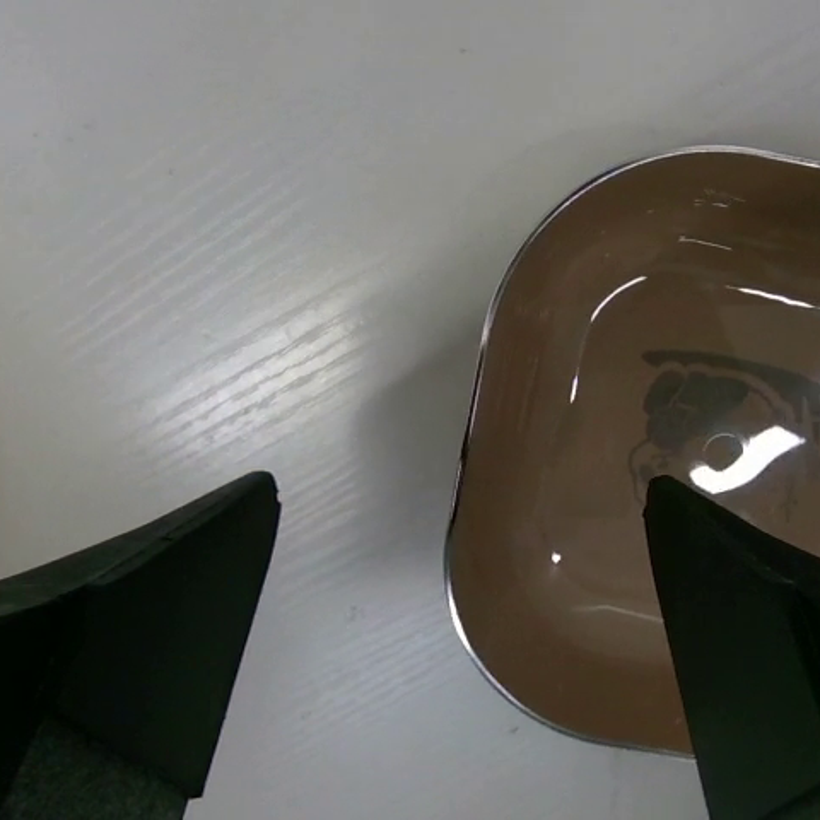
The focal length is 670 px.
How deep is the brown plate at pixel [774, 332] relative to the fingertips, in the gripper's pointing direction?
approximately 46 millimetres
Is the closest approach of the TCP's axis to the brown plate within 30 millimetres? (Y/N)
N
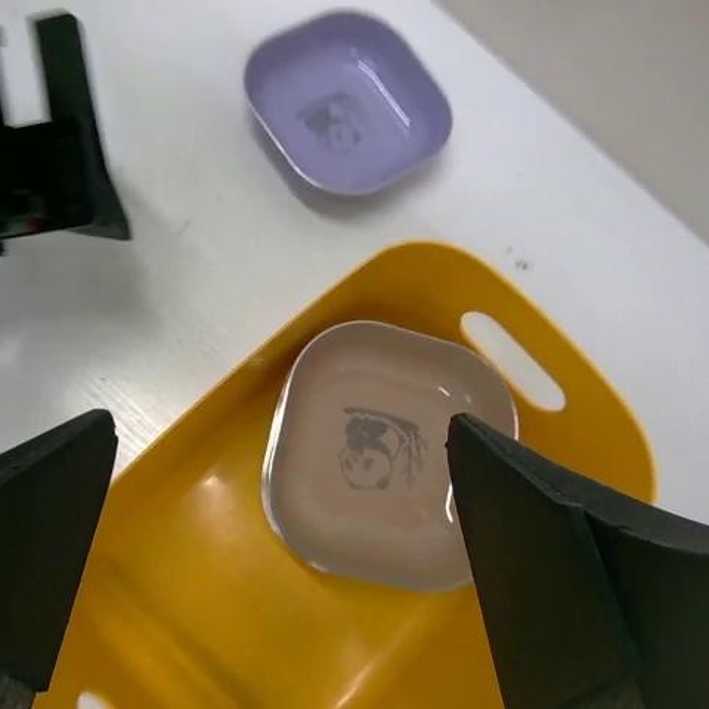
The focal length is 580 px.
How deep is the lavender plate at pixel [341, 95] relative to the fingertips, in the gripper's pointing direction?
approximately 378 millimetres
Is the closest approach of the TCP's axis to the lavender plate at pixel [341, 95] within 50 millimetres? (Y/N)
N
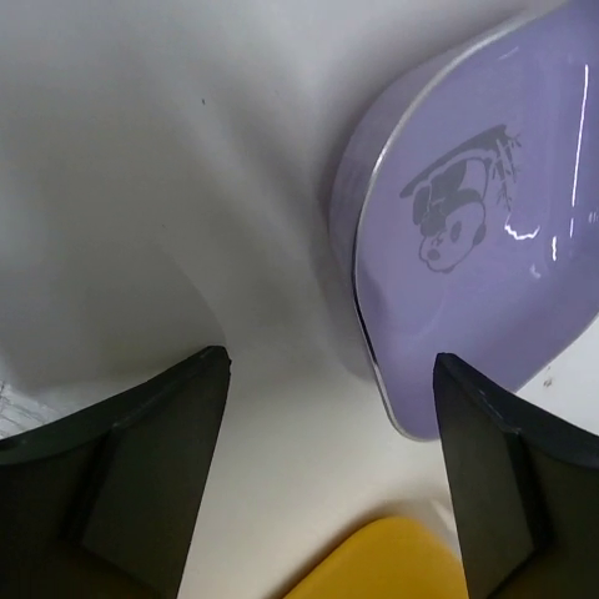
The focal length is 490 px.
How deep is the lavender plate at pixel [494, 194] relative to the fingertips, in the gripper's pointing direction?
approximately 71 millimetres
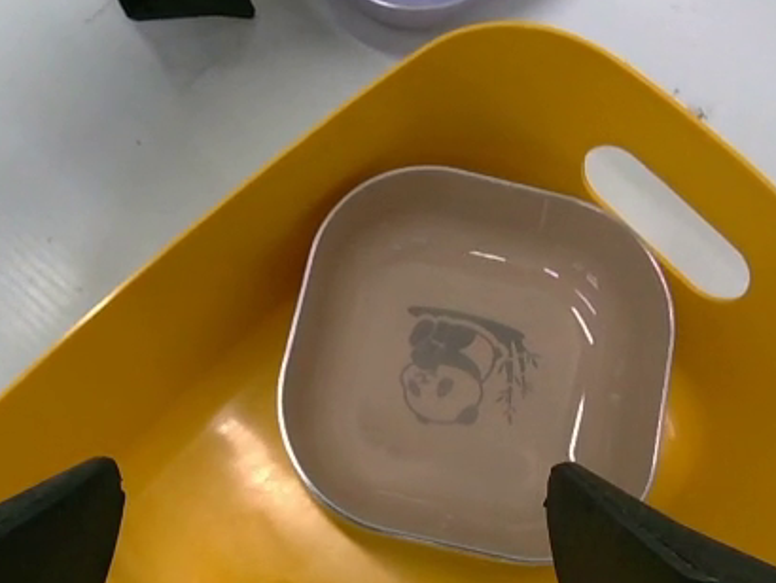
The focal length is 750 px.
How deep is the beige plate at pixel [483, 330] relative to the fingertips, in the gripper's pointing direction?
approximately 136 millimetres
